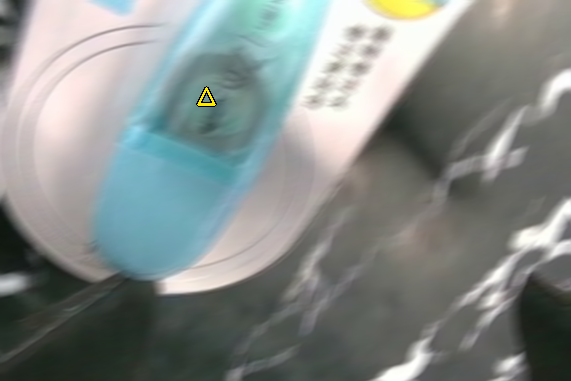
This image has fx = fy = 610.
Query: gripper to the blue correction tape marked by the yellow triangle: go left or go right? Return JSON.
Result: {"result": "left"}
